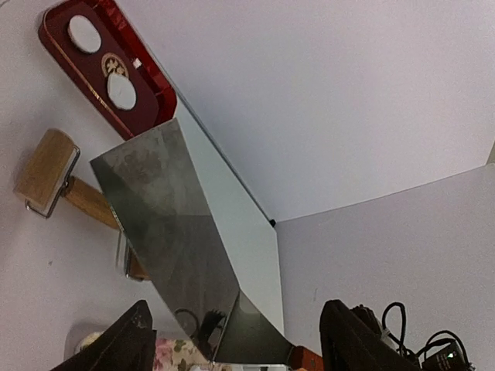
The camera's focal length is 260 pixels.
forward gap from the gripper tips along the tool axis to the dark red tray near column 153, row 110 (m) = 0.335
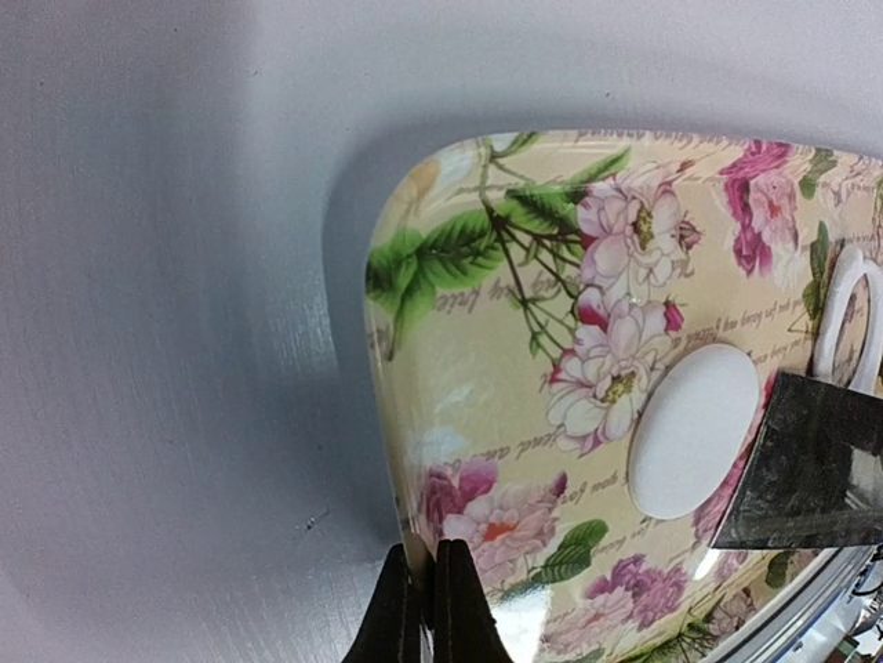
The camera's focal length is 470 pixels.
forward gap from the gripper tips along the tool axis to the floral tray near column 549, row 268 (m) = 0.027
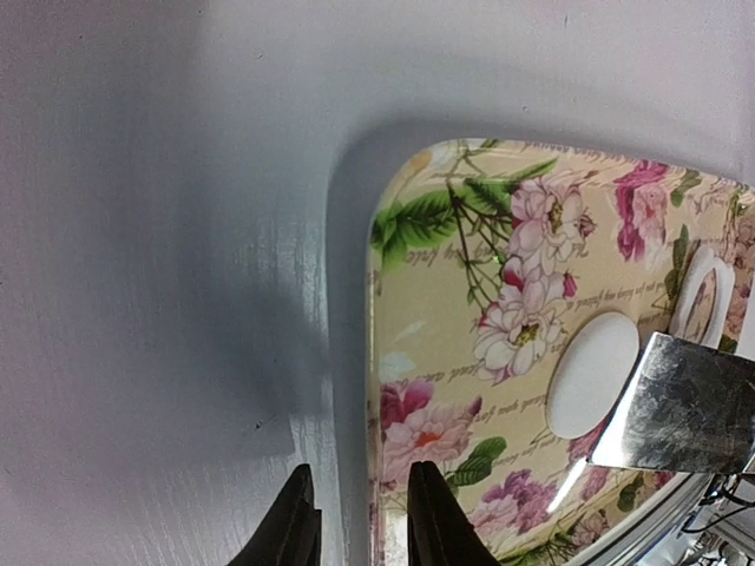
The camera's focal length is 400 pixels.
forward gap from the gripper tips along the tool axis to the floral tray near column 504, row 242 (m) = 0.039
